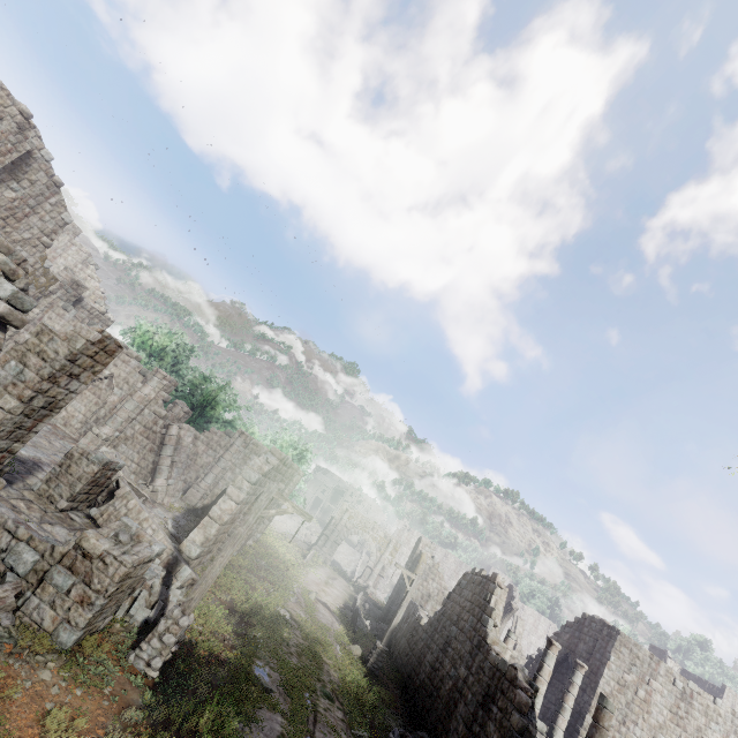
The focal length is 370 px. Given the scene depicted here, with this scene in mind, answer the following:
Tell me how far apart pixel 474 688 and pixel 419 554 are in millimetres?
17399

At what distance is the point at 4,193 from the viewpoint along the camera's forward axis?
19469mm

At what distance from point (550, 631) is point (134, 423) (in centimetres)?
7270

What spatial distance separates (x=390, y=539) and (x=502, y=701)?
28.5m

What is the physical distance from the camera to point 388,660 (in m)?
21.5

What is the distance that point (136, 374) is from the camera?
23922mm

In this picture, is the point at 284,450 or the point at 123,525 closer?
the point at 123,525

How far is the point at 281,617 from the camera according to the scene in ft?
52.5

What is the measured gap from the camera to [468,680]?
46.4 ft

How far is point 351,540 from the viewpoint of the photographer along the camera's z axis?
75.2 m

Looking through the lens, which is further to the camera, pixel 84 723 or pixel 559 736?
pixel 559 736

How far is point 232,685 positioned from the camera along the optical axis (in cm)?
967

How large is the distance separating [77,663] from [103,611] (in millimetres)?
942

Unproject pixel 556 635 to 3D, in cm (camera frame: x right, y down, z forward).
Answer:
(1304, 1857, 2567)

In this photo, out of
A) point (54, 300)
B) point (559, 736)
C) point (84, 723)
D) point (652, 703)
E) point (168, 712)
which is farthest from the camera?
point (54, 300)

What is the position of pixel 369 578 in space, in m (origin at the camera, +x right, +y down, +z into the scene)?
(0.06, 21.43, 37.78)

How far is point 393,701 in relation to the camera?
16.4 metres

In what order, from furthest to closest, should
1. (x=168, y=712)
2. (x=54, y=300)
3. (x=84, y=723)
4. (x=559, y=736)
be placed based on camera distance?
(x=54, y=300) → (x=559, y=736) → (x=168, y=712) → (x=84, y=723)

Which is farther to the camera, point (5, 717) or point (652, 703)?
point (652, 703)

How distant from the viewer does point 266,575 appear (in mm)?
20797

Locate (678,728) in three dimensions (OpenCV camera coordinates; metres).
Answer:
(16.91, 19.62, 20.16)

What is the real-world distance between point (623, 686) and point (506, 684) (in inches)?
557

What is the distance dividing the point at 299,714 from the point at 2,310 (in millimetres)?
13848
